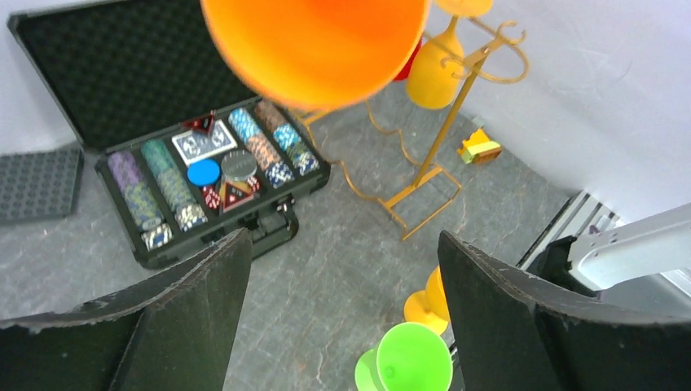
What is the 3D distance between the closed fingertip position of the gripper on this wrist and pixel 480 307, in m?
0.06

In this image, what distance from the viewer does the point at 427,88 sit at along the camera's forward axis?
53.5 centimetres

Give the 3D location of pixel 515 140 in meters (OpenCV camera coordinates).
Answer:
(0.379, -0.130, 0.810)

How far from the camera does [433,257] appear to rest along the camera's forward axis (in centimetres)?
62.4

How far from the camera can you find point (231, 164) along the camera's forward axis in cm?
58.9

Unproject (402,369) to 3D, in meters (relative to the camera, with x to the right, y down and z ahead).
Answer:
(0.062, 0.209, 0.424)

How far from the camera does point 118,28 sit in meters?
0.55

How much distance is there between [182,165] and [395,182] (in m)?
0.39

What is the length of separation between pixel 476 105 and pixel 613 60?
291 mm

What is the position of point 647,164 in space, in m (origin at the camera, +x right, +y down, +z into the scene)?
(0.553, -0.059, 0.650)

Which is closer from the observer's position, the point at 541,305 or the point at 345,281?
the point at 541,305

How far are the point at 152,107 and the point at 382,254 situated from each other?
470mm

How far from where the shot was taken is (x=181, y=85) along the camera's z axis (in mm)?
617

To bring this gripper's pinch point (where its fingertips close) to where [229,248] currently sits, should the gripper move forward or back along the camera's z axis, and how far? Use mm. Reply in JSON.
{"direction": "back", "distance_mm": 27}

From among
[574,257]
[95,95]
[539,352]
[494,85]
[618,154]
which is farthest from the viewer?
[494,85]

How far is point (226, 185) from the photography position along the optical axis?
573 millimetres

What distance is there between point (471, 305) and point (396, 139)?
26.37 inches

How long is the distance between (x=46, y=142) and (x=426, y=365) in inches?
28.56

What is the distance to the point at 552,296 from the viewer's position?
8.3 centimetres

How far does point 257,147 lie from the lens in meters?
0.61

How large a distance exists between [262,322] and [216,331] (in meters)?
0.45

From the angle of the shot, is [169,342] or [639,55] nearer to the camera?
[169,342]

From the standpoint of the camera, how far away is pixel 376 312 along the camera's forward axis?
559mm

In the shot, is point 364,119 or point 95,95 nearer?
point 95,95

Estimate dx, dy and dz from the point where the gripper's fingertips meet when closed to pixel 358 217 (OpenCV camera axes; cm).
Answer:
(1.6, 1.9, 49.4)

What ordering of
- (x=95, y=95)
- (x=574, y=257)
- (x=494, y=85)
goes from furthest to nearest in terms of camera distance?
1. (x=494, y=85)
2. (x=95, y=95)
3. (x=574, y=257)

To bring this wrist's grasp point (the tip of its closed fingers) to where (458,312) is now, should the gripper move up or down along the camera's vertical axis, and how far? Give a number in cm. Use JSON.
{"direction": "down", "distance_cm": 2.2}
